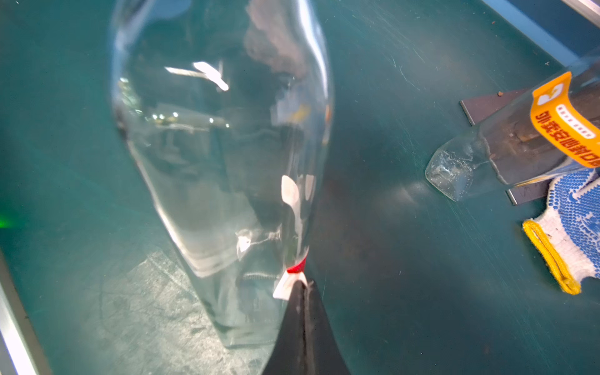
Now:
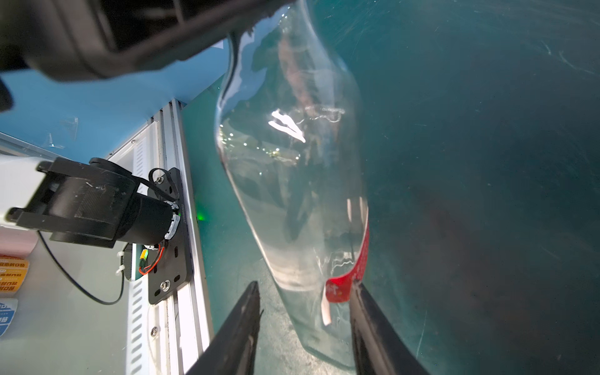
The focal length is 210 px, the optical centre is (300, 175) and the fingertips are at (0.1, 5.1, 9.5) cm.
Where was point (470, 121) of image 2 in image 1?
[351, 109]
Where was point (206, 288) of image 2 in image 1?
[30, 331]
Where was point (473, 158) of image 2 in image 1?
[353, 140]
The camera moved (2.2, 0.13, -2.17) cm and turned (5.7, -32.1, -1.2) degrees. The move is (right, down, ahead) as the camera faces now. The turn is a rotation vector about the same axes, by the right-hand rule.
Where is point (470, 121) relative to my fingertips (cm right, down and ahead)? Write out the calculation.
In image 1: (351, 109)
Lens distortion: small
With the camera's turn undone = (351, 109) rotated by (-5.7, 32.1, 1.2) degrees = (512, 114)
Shift in x = 512 − 470 = 42 px
Pixels from centre = 512 − 300 = 212 px
Depth = (focal length × move right − pixels from centre × move ahead) / shift = (210 × 2.2 − 212 × (-2.17)) / 42 = (462 − (-460.04)) / 42 = 922.04 / 42 = 22.0 cm
Right of the camera ≈ 17.8 cm
Down from the camera ≈ -5.2 cm
Offset = (right, down, depth) − fingertips = (17.8, -5.2, 22.0) − (0.1, 5.1, 9.5) = (17.7, -10.3, 12.5) cm
Is that point where the fingertips would close? no
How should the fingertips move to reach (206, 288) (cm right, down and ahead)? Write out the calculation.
In image 1: (30, 331)
Lens distortion: small
With the camera's turn undone = (30, 331) rotated by (-5.7, 32.1, 1.2) degrees = (214, 297)
Shift in y = 297 − 288 = 9 px, too small to triangulate
Depth by eye ≈ 27.5 cm
Right of the camera ≈ -12.3 cm
Down from the camera ≈ 13.9 cm
Offset = (right, down, depth) − fingertips = (-12.3, 13.9, 27.5) − (0.1, 5.1, 9.5) = (-12.4, 8.8, 18.0) cm
Is that point where the fingertips would close? no
